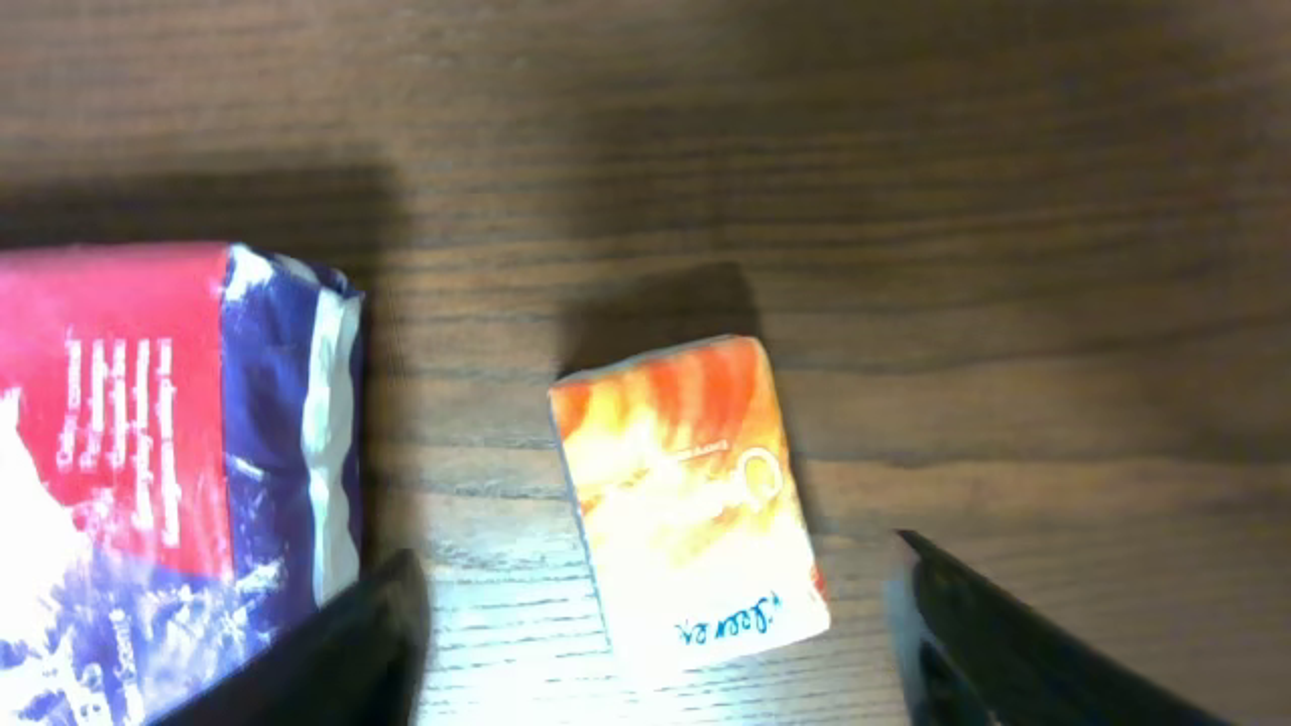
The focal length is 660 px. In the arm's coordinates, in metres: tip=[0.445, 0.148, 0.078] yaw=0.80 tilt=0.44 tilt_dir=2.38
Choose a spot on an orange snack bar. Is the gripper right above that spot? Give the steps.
Orange snack bar: at (674, 446)
Going straight down, the gripper lands at: (640, 525)
Gap right in the picture ≈ 0.007 m
Gap up in the picture ≈ 0.017 m
Picture right, in the arm's axes = (cos(yaw), sin(yaw)) = (cos(0.80), sin(0.80)) = (0.697, 0.717)
Picture up, in the arm's axes = (-sin(yaw), cos(yaw)) = (-0.717, 0.697)
Move = gap right × picture right + gap up × picture up = 0.007 × (0.697, 0.717) + 0.017 × (-0.717, 0.697) = (-0.007, 0.017) m
Target = tip + move = (0.445, 0.148) + (-0.007, 0.017) = (0.438, 0.165) m
Length of the move = √((-0.007)² + 0.017²) = 0.018 m
Lined up (within 0.02 m)? 0.018 < 0.02, so yes
